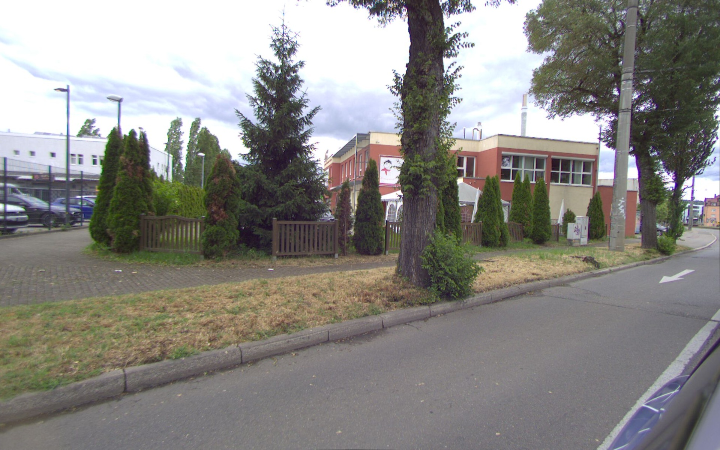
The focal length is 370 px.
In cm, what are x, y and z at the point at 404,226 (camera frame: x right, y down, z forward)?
(89, 10, 673)

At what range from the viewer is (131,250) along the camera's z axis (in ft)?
33.3

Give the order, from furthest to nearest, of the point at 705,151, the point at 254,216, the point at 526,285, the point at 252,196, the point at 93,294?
the point at 705,151 > the point at 252,196 > the point at 254,216 > the point at 526,285 > the point at 93,294

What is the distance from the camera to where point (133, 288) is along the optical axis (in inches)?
230

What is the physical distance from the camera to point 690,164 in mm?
21830

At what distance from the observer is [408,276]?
21.6 ft

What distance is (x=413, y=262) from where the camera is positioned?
6550mm

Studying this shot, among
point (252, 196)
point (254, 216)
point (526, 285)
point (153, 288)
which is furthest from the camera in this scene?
point (252, 196)

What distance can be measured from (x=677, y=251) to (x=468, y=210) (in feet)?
36.9

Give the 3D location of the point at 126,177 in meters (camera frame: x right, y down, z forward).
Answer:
(-6.14, -1.11, 10.00)

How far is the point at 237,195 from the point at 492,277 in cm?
653

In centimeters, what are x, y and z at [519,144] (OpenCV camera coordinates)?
(1179, -525, 2671)

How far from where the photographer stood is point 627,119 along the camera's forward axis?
15.8 metres

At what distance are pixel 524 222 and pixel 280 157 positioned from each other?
41.5 feet

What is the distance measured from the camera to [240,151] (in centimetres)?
1249

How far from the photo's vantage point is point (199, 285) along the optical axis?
22.0 ft

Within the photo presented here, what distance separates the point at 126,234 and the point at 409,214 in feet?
25.6

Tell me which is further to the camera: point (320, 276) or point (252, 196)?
point (252, 196)

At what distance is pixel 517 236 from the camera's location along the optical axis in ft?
59.4

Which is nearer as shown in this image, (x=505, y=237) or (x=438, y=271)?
(x=438, y=271)

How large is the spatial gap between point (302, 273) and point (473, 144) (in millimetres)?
23661

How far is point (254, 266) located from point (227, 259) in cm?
78
